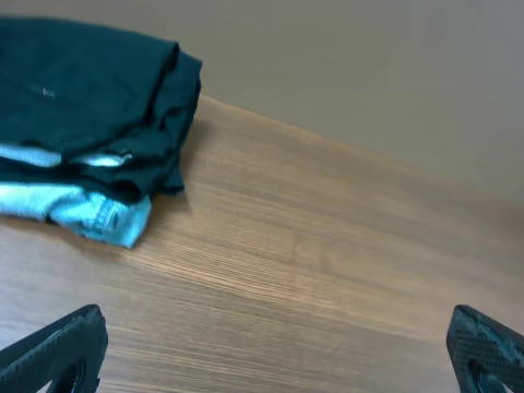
In the photo, the black garment seen at (69, 87) is found to the left of the gripper.
From the hand's current position, the cloth seen at (98, 217) is to the left.
From where the picture was taken, the black garment seen at (69, 87) is about 14.2 inches away.
